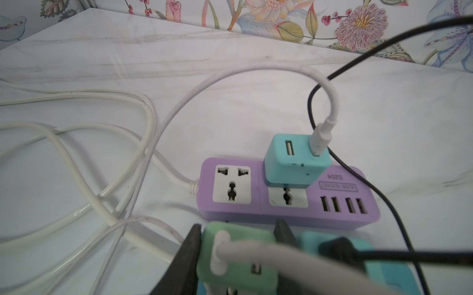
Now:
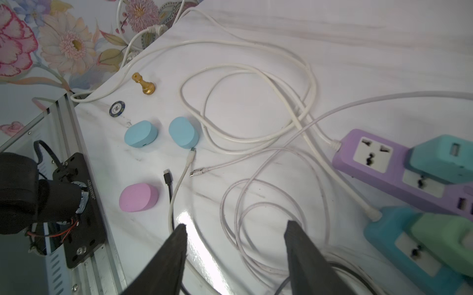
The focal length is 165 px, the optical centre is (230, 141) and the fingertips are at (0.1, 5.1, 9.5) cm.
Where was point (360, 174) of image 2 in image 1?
[229, 216]
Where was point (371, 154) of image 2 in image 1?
[232, 184]
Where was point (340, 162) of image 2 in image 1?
[203, 208]
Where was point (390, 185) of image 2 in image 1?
[261, 216]
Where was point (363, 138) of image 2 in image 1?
[218, 166]
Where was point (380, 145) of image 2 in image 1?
[237, 168]
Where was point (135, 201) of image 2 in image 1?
out of view
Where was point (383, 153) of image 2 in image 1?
[243, 177]
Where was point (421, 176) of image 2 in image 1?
[284, 189]
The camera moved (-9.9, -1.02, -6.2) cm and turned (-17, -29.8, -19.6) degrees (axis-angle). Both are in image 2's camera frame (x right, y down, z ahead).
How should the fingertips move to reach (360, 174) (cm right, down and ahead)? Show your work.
Match in image 1: (229, 216)
Lens distortion: small
Without the rotation = (229, 216) rotated by (17, 29.8, 19.6) degrees = (299, 177)
Parallax in x = 299 - 360 = -61 px
Pixels from centre = 299 - 230 = 69 px
Depth = (focal length × move right - pixels from centre × move ahead) / parallax = (165 × (-9.9) - 69 × (-6.2)) / (-61) = (-1633.5 - (-427.8)) / (-61) = -1205.7 / (-61) = 19.8 cm
Right of the camera ≈ 15.6 cm
Down from the camera ≈ 3.7 cm
Offset = (right, down, depth) - fingertips = (15.6, 3.7, 19.8) - (0.1, 5.1, 9.5) = (15.5, -1.4, 10.3) cm
Between the fingers? no
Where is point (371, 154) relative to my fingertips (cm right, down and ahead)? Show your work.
Match in image 1: (232, 184)
Lens distortion: small
Without the rotation = (232, 184) rotated by (17, 29.8, 19.6) degrees = (316, 150)
Parallax in x = 316 - 371 = -55 px
Pixels from centre = 316 - 230 = 86 px
Depth = (focal length × move right - pixels from centre × move ahead) / parallax = (165 × (-9.9) - 86 × (-6.2)) / (-55) = (-1633.5 - (-533.2)) / (-55) = -1100.3 / (-55) = 20.0 cm
Right of the camera = (x - centre x) × depth / focal length = (371 - 230) × 20.0 / 165 = 17.1 cm
Down from the camera = (y - centre y) × depth / focal length = (154 - 141) × 20.0 / 165 = 1.6 cm
Offset = (right, down, depth) - fingertips = (17.1, 1.6, 20.0) - (0.1, 5.1, 9.5) = (17.0, -3.5, 10.5) cm
Between the fingers? no
